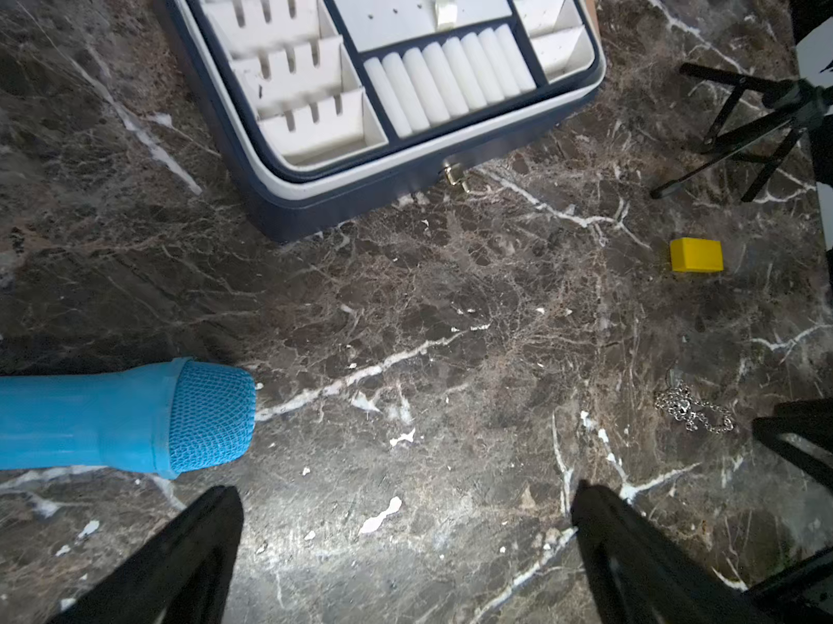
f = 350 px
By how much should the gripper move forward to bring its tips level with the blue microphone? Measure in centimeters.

4.4 centimetres.

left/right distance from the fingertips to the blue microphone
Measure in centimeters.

9.7 centimetres left.

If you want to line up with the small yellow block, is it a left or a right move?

Right.

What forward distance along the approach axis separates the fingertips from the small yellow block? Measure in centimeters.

26.2 centimetres.

